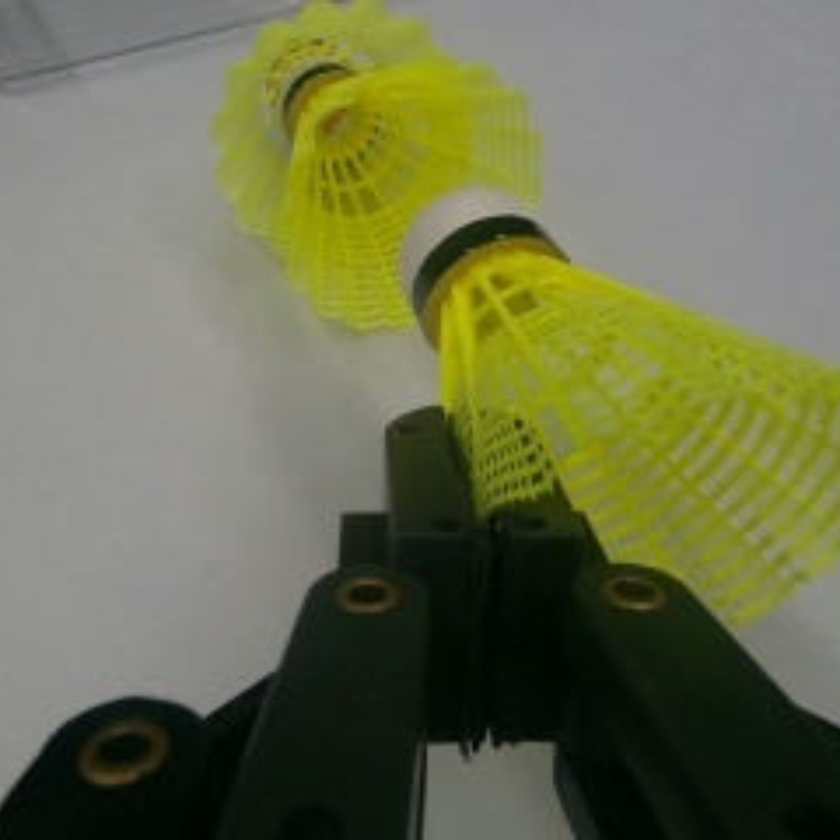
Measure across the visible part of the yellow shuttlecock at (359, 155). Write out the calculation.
Actual span ≈ 5.9 cm
Edge pixels: (274, 243), (452, 60)
Apparent span = √((452 − 274)² + (243 − 60)²) = 255 px
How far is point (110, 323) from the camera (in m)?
0.193
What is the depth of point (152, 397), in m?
0.180
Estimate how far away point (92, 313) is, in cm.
19.5
